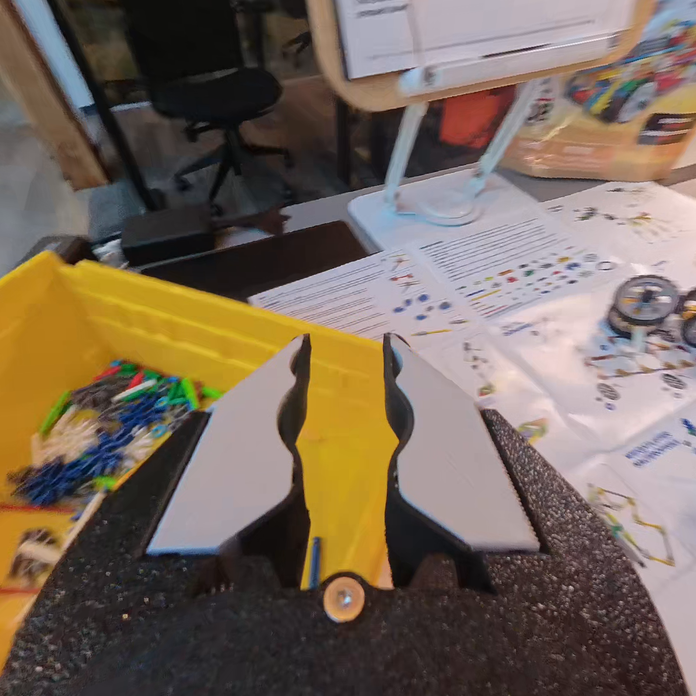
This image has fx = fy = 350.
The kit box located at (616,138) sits 46.8 cm from the camera.
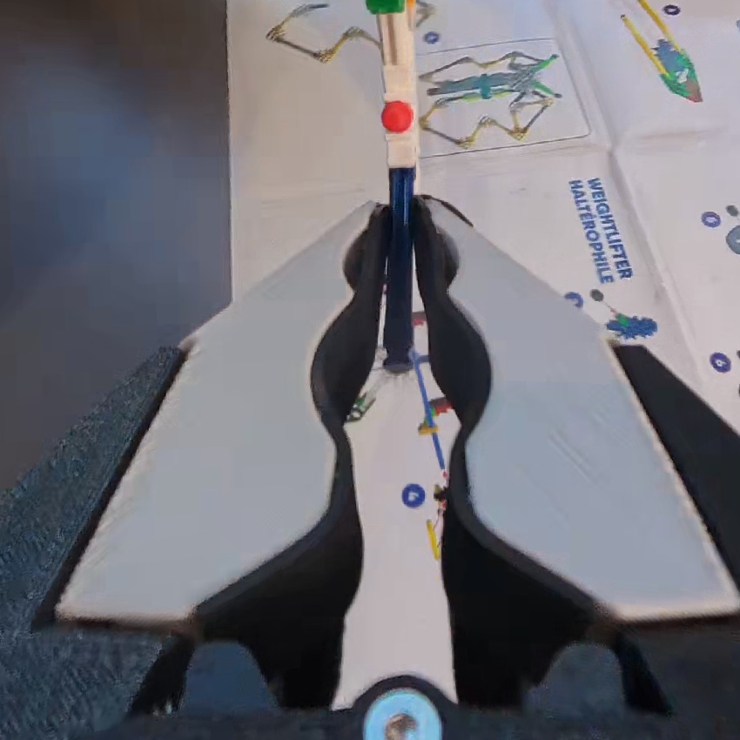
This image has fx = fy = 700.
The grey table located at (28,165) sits 27.1 cm from the camera.
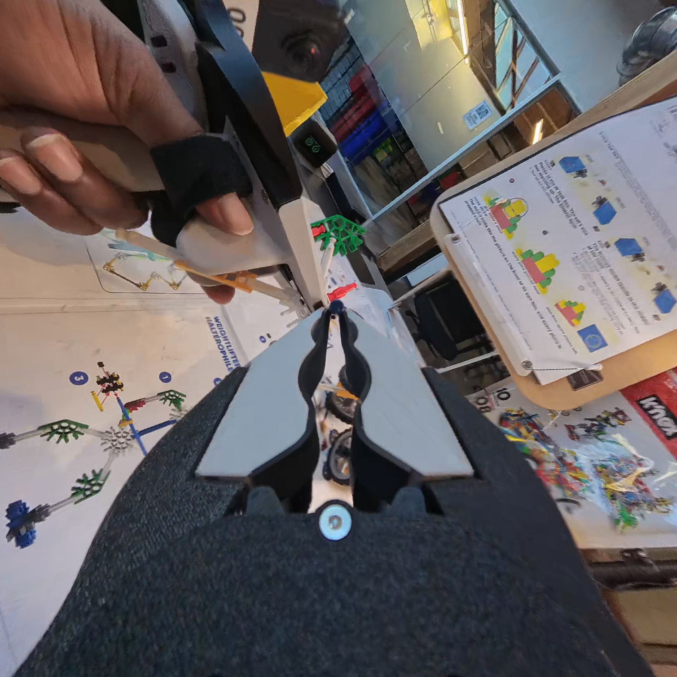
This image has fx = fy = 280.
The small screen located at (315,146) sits 55.6 cm from the camera.
